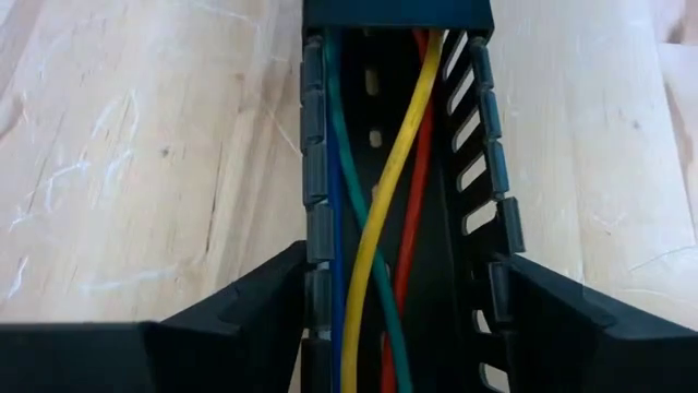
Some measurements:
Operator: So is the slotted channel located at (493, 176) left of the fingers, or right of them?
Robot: right
